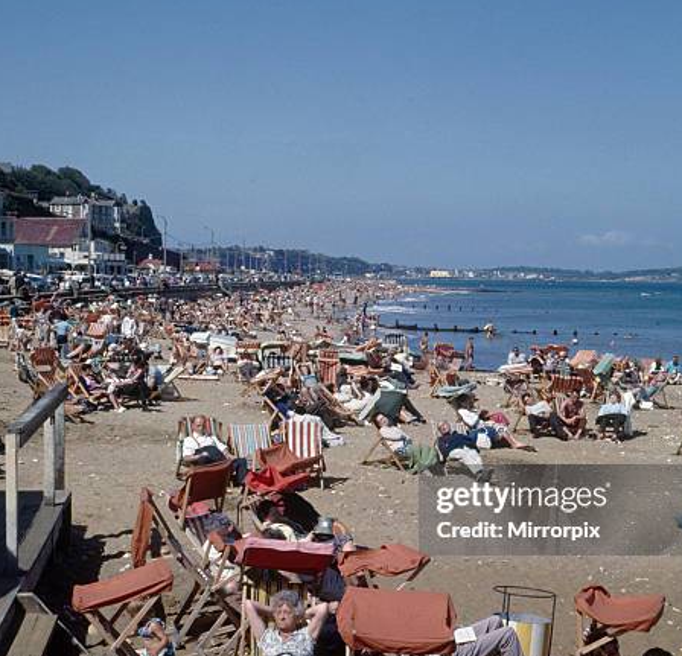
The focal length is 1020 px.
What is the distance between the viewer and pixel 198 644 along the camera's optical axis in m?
6.35

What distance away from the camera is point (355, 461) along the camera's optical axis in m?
12.9

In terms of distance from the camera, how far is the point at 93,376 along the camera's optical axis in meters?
17.4

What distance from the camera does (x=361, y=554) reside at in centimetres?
656

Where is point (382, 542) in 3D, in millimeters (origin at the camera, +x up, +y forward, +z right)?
(-1925, 9134, 375)

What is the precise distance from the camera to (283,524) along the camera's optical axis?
289 inches

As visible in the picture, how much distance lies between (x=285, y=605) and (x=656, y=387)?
55.1 ft

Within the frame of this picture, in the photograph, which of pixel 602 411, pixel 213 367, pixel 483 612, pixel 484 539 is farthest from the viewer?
pixel 213 367

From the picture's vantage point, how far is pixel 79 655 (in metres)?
5.91

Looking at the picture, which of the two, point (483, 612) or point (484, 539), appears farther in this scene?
point (484, 539)

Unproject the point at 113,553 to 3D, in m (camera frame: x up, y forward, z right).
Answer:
(-1.86, 8.41, -1.88)

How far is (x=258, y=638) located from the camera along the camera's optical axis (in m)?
5.42

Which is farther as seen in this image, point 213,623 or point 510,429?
point 510,429

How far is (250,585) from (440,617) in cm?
147

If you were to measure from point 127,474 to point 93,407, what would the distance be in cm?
485

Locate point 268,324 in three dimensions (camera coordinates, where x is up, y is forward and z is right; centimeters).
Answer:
(15, 5429, -383)

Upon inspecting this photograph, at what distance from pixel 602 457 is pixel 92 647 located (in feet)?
30.4

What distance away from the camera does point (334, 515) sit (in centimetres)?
1016

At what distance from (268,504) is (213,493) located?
905 millimetres

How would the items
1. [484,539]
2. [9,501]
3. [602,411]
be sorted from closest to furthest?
[9,501], [484,539], [602,411]

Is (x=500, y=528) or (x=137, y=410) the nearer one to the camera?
(x=500, y=528)

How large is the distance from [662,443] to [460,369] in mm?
15463

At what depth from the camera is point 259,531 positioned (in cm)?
723
